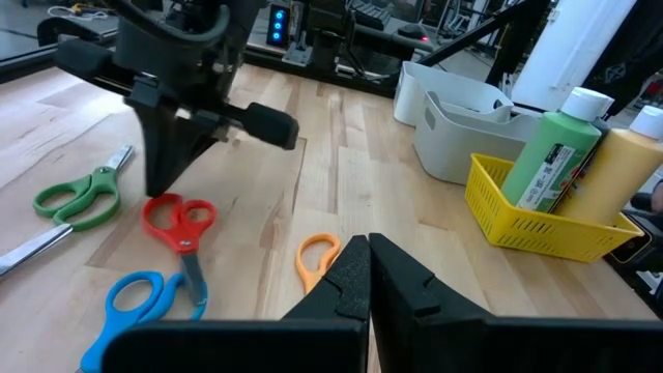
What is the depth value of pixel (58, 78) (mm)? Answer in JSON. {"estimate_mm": 441}
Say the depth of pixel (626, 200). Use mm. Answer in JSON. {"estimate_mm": 317}
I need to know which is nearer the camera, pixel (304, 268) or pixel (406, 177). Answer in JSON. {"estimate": "pixel (304, 268)"}
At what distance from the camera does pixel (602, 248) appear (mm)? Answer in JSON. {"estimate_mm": 342}
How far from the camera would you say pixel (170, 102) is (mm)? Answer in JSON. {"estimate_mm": 249}
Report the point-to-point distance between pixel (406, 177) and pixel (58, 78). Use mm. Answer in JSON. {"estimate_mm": 478}
